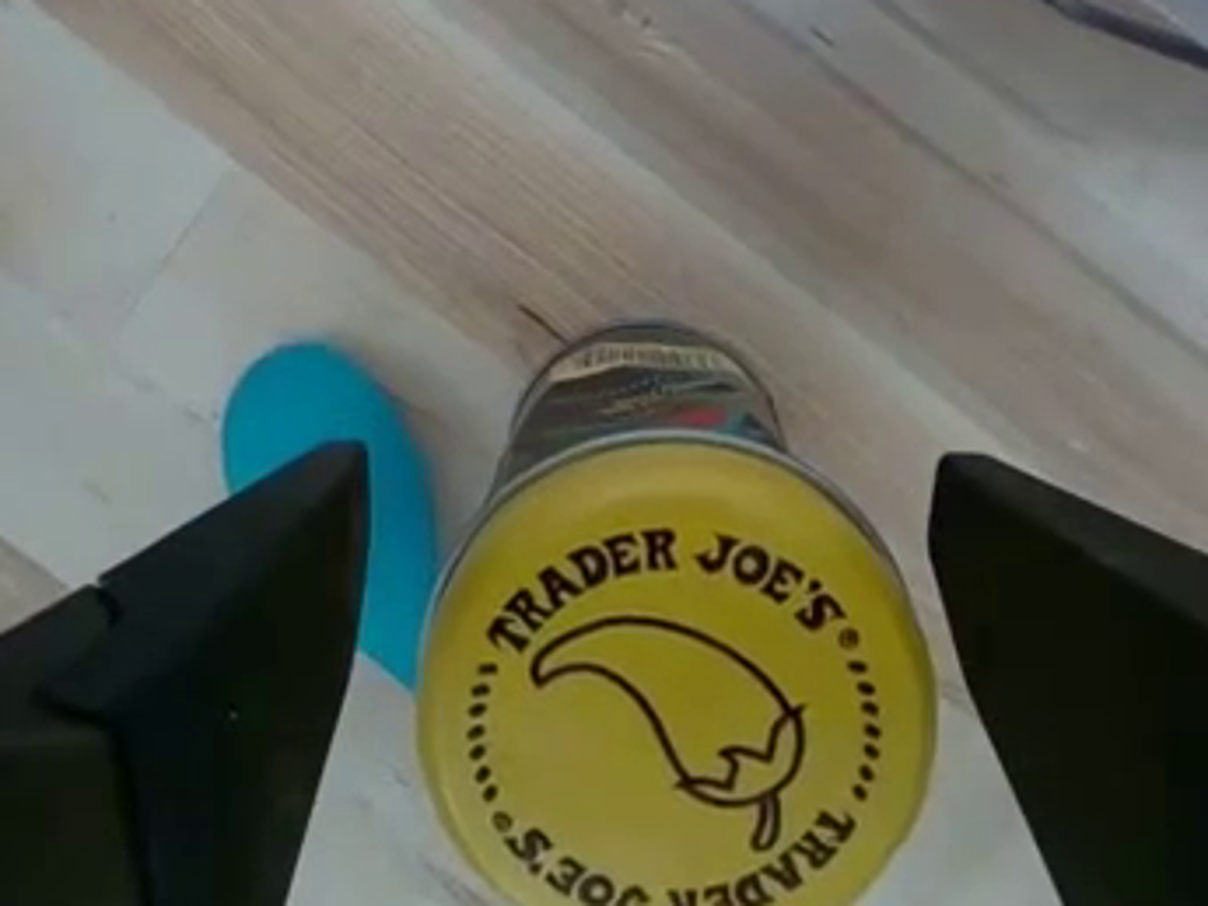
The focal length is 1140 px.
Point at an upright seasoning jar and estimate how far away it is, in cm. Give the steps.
Location: (677, 659)
Edges: (428, 626), (919, 626)
Span in the image = 919 - 428 = 491 px
True span ≈ 4.0 cm
Depth = focal length × true span / span in the image = 1140 × 4.0 / 491 = 9.3 cm
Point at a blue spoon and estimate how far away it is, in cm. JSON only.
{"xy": [306, 407], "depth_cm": 20.7}
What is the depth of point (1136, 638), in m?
0.07
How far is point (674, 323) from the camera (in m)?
0.21
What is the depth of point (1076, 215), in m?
0.20
